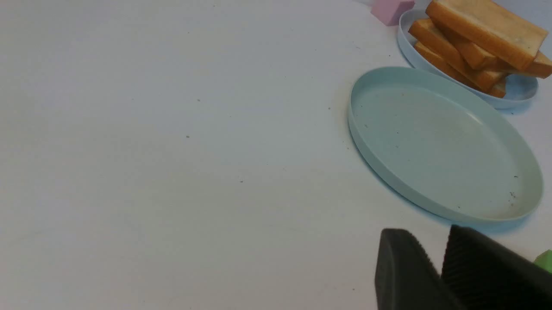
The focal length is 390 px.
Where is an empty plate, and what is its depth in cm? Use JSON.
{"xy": [440, 142], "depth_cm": 36.4}
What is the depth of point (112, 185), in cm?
23.8
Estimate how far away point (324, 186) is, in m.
0.288
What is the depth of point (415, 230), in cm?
28.5
